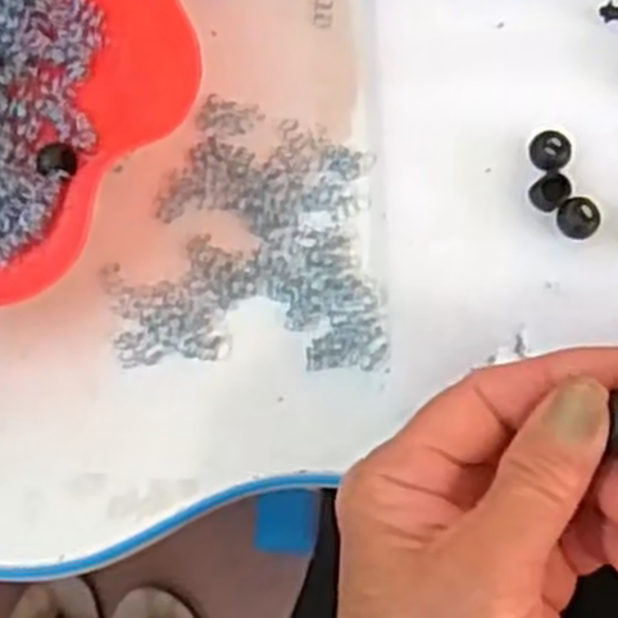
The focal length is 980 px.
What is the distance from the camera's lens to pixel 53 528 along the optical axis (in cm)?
36.0

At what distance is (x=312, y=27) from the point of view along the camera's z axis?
406 mm

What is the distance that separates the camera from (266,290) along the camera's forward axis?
37.4 centimetres

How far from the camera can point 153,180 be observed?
0.39 meters

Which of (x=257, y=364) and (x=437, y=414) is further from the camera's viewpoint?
(x=257, y=364)

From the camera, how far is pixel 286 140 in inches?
15.40

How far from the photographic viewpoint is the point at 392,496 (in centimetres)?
27.6

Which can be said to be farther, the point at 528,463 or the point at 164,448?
the point at 164,448

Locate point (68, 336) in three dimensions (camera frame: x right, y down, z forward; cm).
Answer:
(-9.1, 1.0, 37.4)

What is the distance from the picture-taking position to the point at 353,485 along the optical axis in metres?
0.28

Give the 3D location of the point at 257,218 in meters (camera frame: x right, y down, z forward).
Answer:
(-0.020, -0.036, 0.381)

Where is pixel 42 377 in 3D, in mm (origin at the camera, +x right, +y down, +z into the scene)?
(-99, 25, 372)

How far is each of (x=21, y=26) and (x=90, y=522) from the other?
201 mm

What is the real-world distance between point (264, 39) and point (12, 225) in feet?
0.43

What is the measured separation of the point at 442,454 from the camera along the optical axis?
0.28 meters

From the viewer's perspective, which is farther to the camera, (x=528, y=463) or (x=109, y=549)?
(x=109, y=549)

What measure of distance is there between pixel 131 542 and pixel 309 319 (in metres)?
0.10

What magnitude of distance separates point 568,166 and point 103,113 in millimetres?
186

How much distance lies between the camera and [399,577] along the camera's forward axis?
10.25 inches

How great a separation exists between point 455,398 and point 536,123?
5.58 inches

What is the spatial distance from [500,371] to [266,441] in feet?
0.35
